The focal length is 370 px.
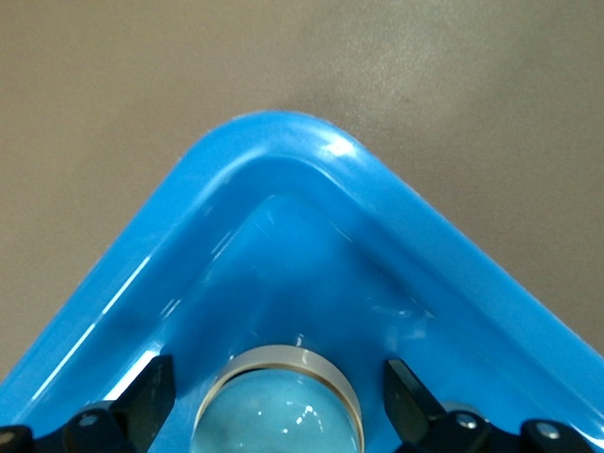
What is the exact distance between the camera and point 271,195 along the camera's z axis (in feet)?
0.44

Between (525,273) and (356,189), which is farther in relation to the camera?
(525,273)

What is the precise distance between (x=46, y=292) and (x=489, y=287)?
169 millimetres

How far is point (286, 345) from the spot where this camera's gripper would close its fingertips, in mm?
27

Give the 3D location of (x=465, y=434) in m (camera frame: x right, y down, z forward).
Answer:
(0.043, 0.055, 0.096)

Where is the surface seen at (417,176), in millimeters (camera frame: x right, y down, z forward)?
(43, -19, 138)

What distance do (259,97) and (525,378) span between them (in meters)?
0.14

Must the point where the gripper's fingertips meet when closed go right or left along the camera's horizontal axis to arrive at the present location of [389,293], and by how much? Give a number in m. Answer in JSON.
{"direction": "right", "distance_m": 0.043}

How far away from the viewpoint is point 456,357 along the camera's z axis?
13.9 centimetres

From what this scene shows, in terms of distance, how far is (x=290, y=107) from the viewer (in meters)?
0.14

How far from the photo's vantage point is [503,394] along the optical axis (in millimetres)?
138

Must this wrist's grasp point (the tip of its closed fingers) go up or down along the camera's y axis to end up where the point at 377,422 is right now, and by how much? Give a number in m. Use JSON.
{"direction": "down", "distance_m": 0.018}

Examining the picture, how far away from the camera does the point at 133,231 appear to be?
0.359 feet

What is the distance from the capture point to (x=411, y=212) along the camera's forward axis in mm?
110

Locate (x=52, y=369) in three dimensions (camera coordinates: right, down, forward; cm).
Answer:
(-7.9, 4.4, 11.4)

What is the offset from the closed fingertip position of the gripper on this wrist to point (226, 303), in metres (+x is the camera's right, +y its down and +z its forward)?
(-0.020, -0.030, -0.021)

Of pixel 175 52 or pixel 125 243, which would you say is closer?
pixel 125 243

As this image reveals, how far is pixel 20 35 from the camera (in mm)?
143

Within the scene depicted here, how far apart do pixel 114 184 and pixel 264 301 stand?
0.08 m

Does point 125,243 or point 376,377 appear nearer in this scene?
point 125,243

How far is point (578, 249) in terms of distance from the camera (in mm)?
137

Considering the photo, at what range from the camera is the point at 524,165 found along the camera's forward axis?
0.14 metres

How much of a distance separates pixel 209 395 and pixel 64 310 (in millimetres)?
58

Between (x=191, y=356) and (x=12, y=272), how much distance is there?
0.274 feet
